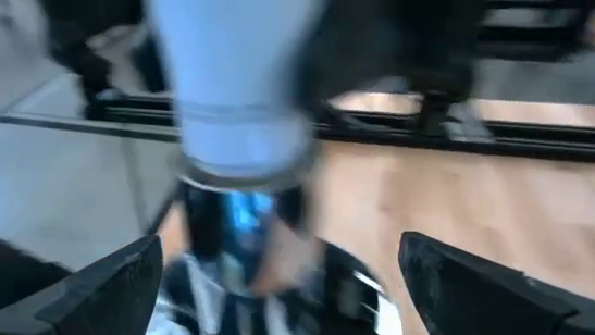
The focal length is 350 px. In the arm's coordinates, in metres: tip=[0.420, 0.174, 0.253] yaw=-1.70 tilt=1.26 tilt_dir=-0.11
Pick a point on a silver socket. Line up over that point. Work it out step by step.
Silver socket: pixel (243, 235)
Where the gripper would land: (282, 253)
Error right in the picture: about -0.011 m
Error up in the picture: about -0.008 m, after correcting for the viewing angle (in raw pixels, the point is above the landing spot)
Picture right, in the arm's axes = (cos(yaw), sin(yaw)) = (cos(-1.70), sin(-1.70)) = (-0.129, -0.992)
Picture up, in the arm's axes = (-sin(yaw), cos(yaw)) = (0.992, -0.129)
Move = error right * picture right + error up * picture up = -0.011 * (-0.129, -0.992) + (-0.008) * (0.992, -0.129) = (-0.007, 0.012) m
Goal = tip + move = (0.420, 0.174) + (-0.007, 0.012) = (0.413, 0.186) m
Length of the move = sqrt((-0.007)^2 + 0.012^2) = 0.014 m
Lined up already (within 0.02 m)? 0.014 < 0.02, so yes
